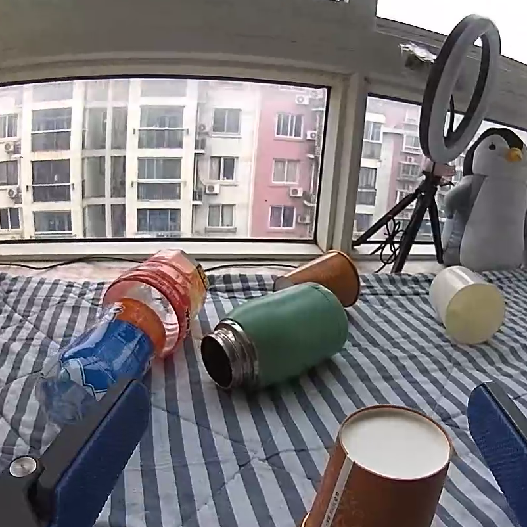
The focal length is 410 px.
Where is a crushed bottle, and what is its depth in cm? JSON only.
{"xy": [110, 355], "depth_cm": 25.1}
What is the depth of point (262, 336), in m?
0.310
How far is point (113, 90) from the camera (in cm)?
57.0
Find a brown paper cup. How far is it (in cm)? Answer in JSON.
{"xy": [376, 499], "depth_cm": 14.5}
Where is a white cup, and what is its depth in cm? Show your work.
Position in the image: (468, 305)
Opposite edges: (446, 334), (484, 278)
Size in pixels = sqrt((484 - 446)^2 + (334 - 278)^2) = 68 px
Real size: about 7.4 cm
Distance from the camera = focal length * real size / size in pixels = 410 * 7.4 / 68 = 44.6 cm
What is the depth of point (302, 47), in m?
0.578
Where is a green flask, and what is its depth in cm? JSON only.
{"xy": [278, 338], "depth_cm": 31.7}
